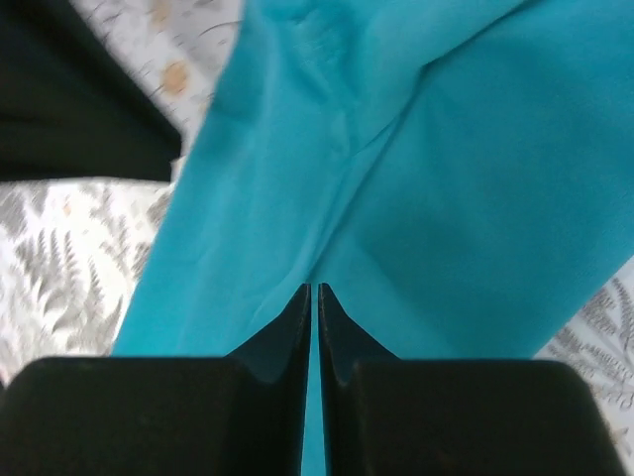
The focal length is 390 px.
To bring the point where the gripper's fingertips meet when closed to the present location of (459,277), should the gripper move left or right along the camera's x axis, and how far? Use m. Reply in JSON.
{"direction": "right", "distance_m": 0.060}

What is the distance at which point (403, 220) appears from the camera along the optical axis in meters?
0.169

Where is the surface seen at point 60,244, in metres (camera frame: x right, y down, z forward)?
(-0.205, 0.002, 0.308)

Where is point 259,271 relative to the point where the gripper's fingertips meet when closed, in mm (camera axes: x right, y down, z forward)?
(-30, -4, 59)

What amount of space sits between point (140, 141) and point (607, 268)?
173 mm

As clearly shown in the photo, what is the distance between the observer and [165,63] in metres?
0.225

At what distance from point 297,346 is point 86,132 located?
105 mm

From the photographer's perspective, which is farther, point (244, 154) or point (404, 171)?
point (244, 154)

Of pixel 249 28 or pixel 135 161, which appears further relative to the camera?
pixel 249 28

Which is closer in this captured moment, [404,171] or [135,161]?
[135,161]

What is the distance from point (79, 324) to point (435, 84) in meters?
0.317

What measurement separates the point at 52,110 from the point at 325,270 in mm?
125

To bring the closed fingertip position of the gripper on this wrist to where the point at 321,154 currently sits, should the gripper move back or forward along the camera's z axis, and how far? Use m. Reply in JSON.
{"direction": "forward", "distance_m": 0.027}

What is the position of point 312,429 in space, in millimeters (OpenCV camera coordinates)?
(-3, 103, 212)

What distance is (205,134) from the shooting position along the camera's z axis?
0.710ft

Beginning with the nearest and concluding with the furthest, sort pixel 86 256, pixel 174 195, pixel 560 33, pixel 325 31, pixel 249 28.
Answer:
pixel 560 33 < pixel 325 31 < pixel 249 28 < pixel 174 195 < pixel 86 256

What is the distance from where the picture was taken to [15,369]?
1.254 feet

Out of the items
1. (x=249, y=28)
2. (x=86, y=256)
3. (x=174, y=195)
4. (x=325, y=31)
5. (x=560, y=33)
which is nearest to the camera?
(x=560, y=33)

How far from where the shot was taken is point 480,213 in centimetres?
15.4

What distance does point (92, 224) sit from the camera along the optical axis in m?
0.283

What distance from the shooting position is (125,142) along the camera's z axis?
0.136 metres

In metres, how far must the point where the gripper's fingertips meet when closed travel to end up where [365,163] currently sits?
0.061

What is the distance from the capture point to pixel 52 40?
122 mm

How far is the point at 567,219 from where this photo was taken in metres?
0.140

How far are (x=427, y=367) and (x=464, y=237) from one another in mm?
135

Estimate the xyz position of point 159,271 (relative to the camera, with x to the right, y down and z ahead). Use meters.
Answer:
(-0.101, 0.018, 0.249)

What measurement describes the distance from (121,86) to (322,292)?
0.102m
